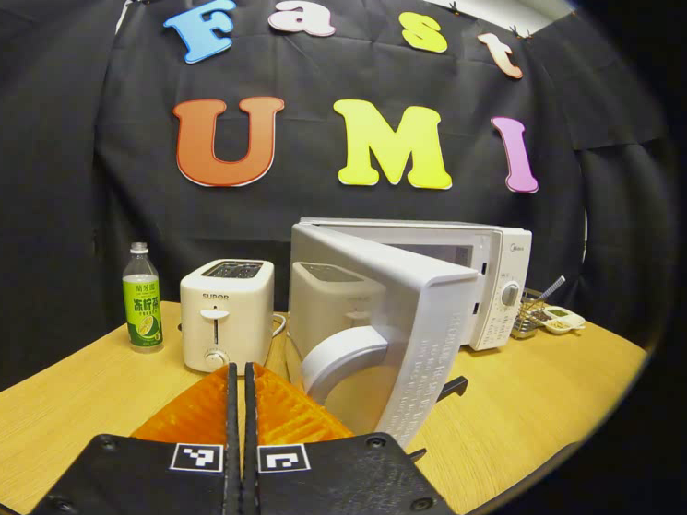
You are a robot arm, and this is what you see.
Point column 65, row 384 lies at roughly 0.21 meters from the camera.
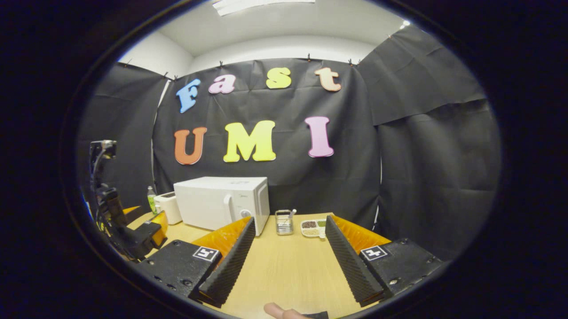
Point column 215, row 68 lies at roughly 0.90 meters from the camera.
